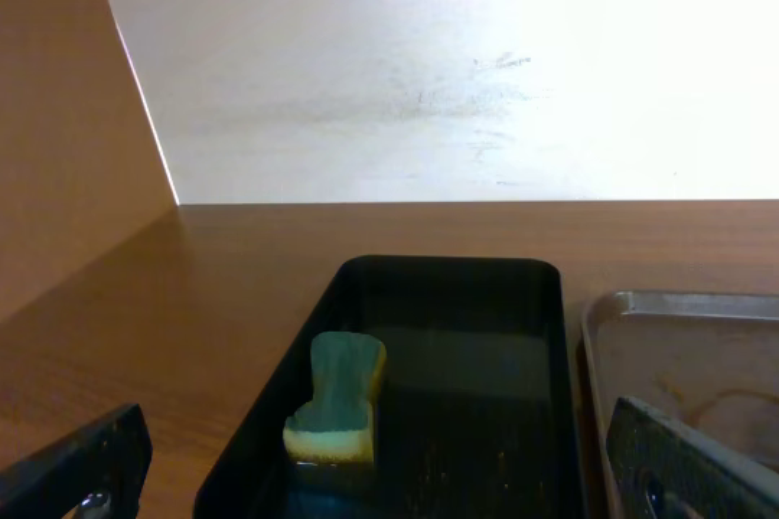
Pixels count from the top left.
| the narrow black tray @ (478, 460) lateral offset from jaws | right by 5.8 centimeters |
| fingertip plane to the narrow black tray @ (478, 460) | 13.0 centimeters |
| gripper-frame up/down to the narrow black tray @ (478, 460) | down by 16.1 centimeters |
